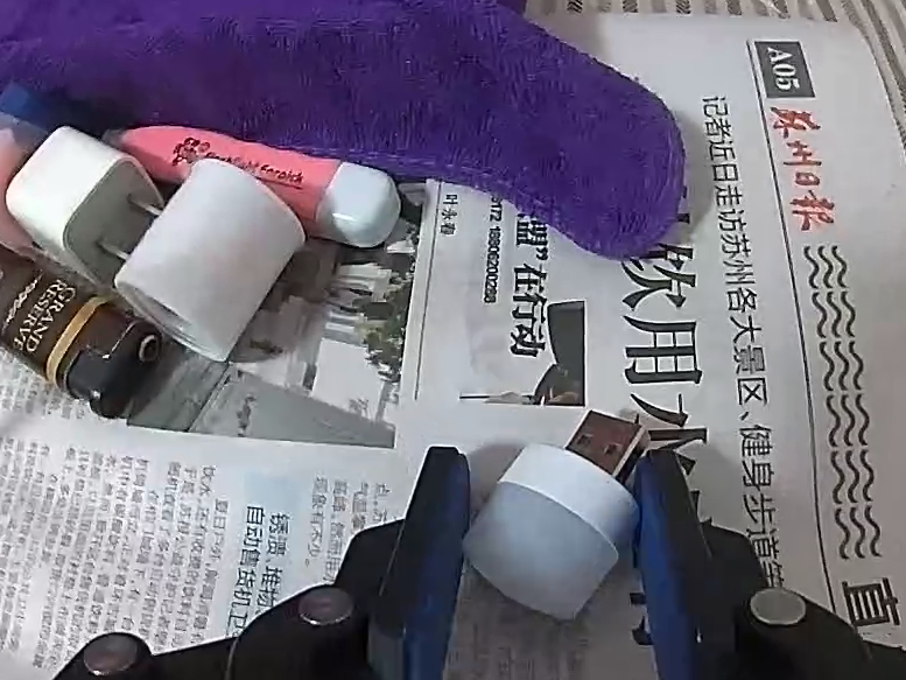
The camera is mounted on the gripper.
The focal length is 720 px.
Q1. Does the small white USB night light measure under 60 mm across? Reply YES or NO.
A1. YES

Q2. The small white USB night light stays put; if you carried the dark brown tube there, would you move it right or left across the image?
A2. Right

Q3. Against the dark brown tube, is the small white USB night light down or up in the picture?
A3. Down

